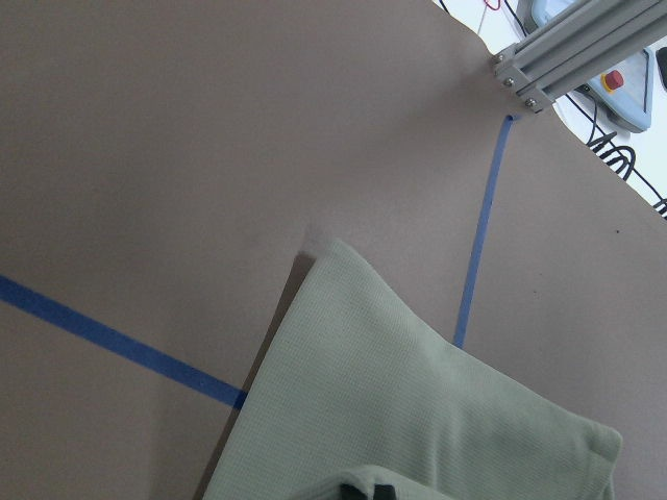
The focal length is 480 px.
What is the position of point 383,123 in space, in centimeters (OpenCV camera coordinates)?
(3.9, -10.3, 38.5)

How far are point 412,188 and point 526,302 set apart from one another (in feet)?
0.47

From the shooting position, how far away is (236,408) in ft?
0.87

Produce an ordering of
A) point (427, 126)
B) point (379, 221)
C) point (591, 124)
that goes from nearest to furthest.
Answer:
1. point (379, 221)
2. point (427, 126)
3. point (591, 124)

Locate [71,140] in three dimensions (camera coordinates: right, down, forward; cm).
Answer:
(-14.1, -6.1, 25.9)

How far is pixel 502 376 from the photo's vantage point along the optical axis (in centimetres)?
37.5

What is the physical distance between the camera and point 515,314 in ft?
1.32

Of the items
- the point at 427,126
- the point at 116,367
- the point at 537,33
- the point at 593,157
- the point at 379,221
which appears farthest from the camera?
the point at 593,157

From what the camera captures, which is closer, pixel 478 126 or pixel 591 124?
pixel 478 126

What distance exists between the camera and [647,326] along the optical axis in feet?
1.67

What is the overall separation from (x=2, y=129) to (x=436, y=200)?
11.50 inches

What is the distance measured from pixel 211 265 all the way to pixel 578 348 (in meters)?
0.34

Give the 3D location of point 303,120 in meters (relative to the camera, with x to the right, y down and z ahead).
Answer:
(-0.021, -0.094, 0.344)

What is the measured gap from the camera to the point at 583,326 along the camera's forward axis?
449mm

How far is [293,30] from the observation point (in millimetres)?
362

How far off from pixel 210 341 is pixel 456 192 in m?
0.24

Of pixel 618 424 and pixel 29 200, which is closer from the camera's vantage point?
pixel 29 200

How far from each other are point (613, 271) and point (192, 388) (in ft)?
1.46

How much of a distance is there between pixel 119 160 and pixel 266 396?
155mm

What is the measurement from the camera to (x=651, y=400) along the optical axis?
1.539ft

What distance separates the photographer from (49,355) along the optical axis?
0.23 meters

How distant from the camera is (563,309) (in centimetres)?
44.0

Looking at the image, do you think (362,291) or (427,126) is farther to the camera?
(427,126)
